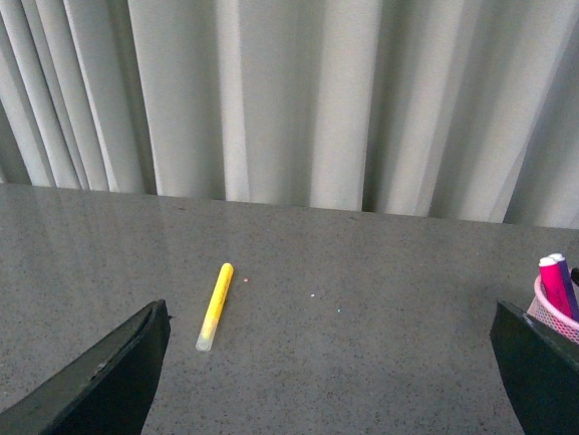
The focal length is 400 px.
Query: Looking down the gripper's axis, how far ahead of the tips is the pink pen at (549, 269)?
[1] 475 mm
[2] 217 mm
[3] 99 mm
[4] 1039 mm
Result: 2
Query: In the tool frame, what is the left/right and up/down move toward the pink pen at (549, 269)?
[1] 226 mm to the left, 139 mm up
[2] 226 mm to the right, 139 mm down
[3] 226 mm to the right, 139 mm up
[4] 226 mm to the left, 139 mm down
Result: 2
